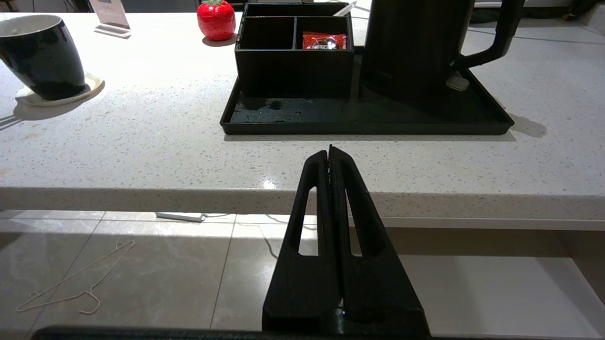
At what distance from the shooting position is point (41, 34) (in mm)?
384

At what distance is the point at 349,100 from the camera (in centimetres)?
41.8

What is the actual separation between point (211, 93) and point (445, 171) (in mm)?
326

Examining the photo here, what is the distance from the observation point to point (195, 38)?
0.586 metres

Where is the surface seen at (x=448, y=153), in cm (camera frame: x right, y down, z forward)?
(16.0, -2.0, 33.2)

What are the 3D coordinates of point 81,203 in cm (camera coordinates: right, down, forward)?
(-22.9, 3.2, 31.2)

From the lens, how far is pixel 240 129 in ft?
1.177

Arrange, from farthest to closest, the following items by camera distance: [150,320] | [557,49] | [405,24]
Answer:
[150,320] → [557,49] → [405,24]

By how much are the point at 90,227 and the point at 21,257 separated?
24.8 cm

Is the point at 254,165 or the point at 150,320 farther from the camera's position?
the point at 150,320

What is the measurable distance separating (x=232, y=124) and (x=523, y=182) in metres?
0.313

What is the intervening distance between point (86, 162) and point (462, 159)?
414 mm

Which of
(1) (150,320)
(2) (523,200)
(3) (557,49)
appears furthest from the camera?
(1) (150,320)

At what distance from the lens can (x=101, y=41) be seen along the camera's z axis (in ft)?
1.941

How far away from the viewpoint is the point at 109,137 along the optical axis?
370 mm

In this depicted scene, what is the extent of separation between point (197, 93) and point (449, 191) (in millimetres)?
353

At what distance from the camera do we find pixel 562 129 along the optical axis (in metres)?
0.366

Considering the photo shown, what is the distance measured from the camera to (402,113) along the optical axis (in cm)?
39.0

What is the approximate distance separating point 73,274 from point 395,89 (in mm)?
1326

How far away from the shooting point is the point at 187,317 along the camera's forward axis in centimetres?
102.7

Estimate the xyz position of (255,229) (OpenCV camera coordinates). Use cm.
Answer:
(-19.3, 23.6, 125.2)

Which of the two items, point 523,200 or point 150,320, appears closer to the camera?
point 523,200

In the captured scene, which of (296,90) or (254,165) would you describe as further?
(296,90)
